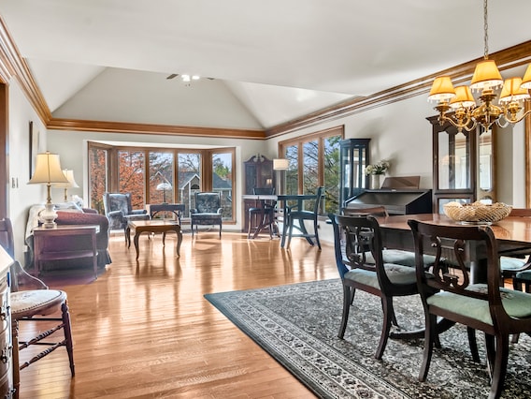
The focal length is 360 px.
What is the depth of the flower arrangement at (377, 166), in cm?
557.4
